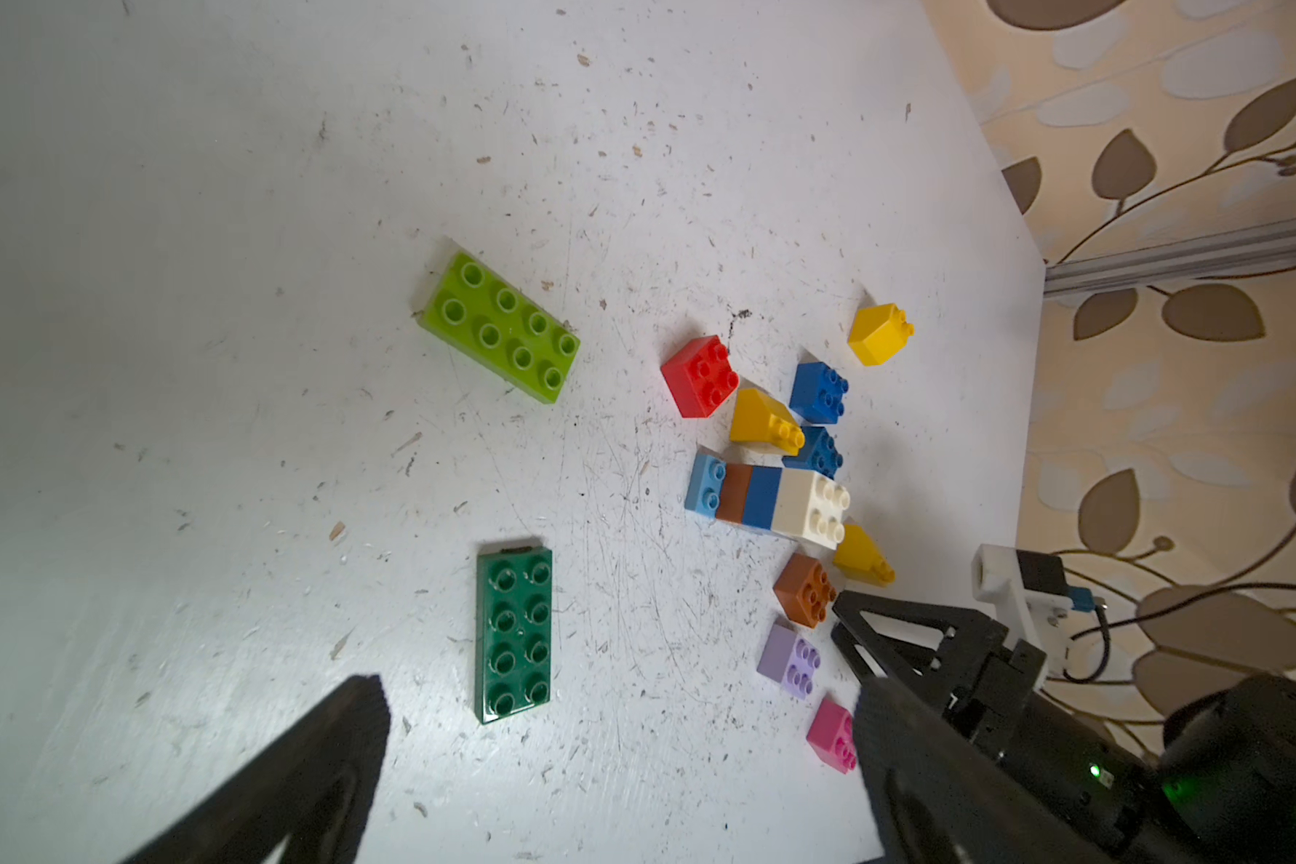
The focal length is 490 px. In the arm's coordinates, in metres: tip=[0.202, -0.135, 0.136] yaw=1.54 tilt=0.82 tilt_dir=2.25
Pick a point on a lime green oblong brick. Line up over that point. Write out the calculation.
Lime green oblong brick: at (480, 313)
Spot straight below the gripper: (422, 572)
Error right in the picture: about 0.017 m
Error up in the picture: about 0.097 m
Picture right, in the arm's axes = (cos(yaw), sin(yaw)) = (cos(1.54), sin(1.54)) = (0.031, 1.000)
Picture up, in the arm's axes = (-sin(yaw), cos(yaw)) = (-1.000, 0.031)
Move = error right * picture right + error up * picture up = 0.017 * (0.031, 1.000) + 0.097 * (-1.000, 0.031) = (-0.096, 0.020) m
Target = tip + move = (0.202, -0.135) + (-0.096, 0.020) = (0.106, -0.115) m
Distance to move = sqrt((-0.096)^2 + 0.020^2) = 0.098 m
Lined up already (within 0.02 m)? 0.098 >= 0.02, so no
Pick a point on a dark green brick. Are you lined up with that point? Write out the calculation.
Dark green brick: at (514, 574)
Spot straight below the gripper: (422, 572)
Error right in the picture: about 0.032 m
Error up in the picture: about -0.004 m
Picture right, in the arm's axes = (cos(yaw), sin(yaw)) = (cos(1.54), sin(1.54)) = (0.031, 1.000)
Picture up, in the arm's axes = (-sin(yaw), cos(yaw)) = (-1.000, 0.031)
Move = error right * picture right + error up * picture up = 0.032 * (0.031, 1.000) + (-0.004) * (-1.000, 0.031) = (0.005, 0.032) m
Target = tip + move = (0.202, -0.135) + (0.005, 0.032) = (0.207, -0.103) m
Distance to move = sqrt(0.005^2 + 0.032^2) = 0.032 m
Lined up (within 0.02 m)? 0.032 >= 0.02, so no
